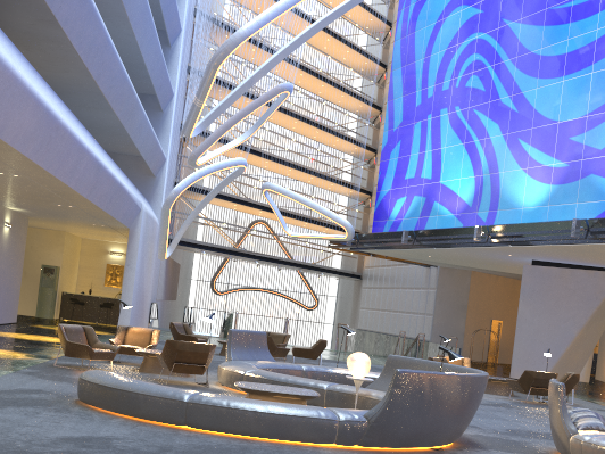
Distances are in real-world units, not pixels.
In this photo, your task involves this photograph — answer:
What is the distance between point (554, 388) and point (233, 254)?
36727 millimetres

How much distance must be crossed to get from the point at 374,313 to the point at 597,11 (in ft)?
97.4

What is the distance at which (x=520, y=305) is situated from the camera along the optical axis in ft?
114

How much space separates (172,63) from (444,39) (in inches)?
416

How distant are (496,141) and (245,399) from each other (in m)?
24.5

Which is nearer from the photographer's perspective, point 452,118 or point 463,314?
point 452,118

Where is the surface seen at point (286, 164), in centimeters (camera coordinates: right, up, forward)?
(-87, 324, 5296)

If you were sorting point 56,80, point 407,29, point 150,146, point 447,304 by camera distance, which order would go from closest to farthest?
point 56,80, point 150,146, point 407,29, point 447,304

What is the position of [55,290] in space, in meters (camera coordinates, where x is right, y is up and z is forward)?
(-9.56, -2.46, 38.60)

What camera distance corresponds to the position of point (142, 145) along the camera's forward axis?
32769 millimetres

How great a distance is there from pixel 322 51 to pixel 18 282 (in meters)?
28.3

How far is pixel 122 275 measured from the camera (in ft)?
143

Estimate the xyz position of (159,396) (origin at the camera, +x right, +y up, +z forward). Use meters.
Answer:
(-1.65, -1.96, 11.53)

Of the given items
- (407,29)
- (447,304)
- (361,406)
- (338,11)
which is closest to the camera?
(361,406)

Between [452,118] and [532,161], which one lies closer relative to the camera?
[532,161]

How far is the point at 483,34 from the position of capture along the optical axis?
119 feet

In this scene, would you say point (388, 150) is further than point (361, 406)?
Yes

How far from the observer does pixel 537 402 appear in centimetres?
2379

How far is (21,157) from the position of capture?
647 inches

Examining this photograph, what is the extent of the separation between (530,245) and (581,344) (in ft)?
18.0

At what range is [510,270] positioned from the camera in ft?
130

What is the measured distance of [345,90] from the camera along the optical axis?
58251 millimetres

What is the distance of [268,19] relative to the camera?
2486cm
